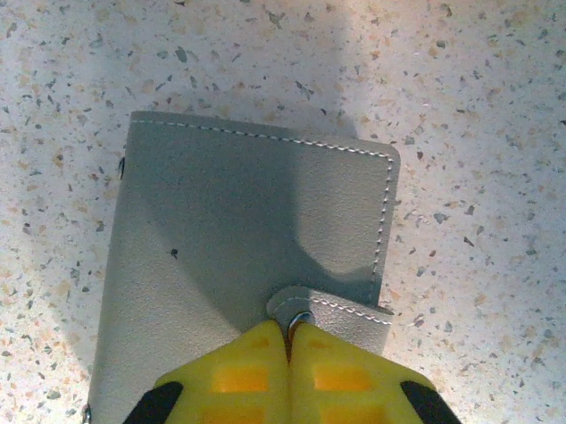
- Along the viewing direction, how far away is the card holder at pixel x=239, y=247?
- Approximately 9.7 centimeters.
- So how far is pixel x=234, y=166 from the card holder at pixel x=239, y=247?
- Approximately 2.2 centimeters.
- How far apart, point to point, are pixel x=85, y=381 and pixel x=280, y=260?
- Approximately 8.0 centimeters.
